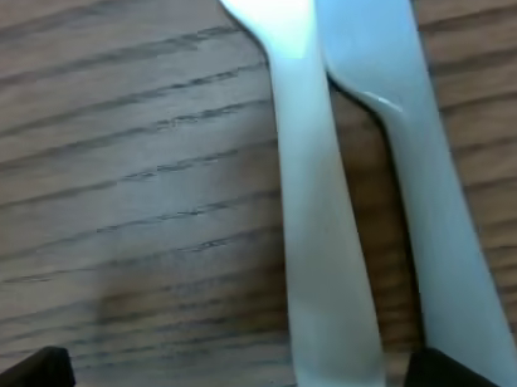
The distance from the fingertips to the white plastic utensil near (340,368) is 32 millimetres.
